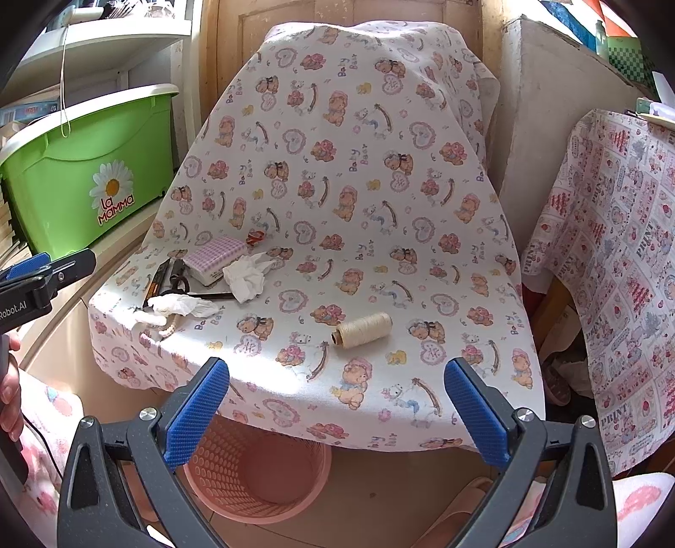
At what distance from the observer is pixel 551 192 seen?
1.027 ft

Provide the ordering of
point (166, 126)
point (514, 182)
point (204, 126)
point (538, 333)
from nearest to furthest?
point (204, 126), point (514, 182), point (166, 126), point (538, 333)

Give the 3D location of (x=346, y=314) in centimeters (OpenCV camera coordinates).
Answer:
(0.9, 3.0, 25.7)

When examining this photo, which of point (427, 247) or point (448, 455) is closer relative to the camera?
point (427, 247)

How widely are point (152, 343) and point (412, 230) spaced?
350mm

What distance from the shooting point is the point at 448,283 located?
29.9cm

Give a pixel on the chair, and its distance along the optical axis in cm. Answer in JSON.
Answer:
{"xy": [350, 236], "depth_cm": 35.3}

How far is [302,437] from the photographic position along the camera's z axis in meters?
0.212

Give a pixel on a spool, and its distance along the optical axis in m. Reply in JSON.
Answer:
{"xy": [362, 330], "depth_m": 0.216}

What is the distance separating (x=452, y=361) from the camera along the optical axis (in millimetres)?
99

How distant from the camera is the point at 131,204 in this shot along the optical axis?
0.401 m

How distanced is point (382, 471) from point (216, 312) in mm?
487

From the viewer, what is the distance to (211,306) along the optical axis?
25.9 cm

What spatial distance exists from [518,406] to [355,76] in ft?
1.295

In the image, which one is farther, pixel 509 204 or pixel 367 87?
pixel 509 204

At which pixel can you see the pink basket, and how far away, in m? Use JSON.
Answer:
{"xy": [257, 476], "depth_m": 0.431}

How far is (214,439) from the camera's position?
0.382 m

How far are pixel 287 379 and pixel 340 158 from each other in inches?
10.62

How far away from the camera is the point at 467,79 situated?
12.24 inches

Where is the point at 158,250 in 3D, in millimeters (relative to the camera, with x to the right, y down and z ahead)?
(-295, -56, 351)
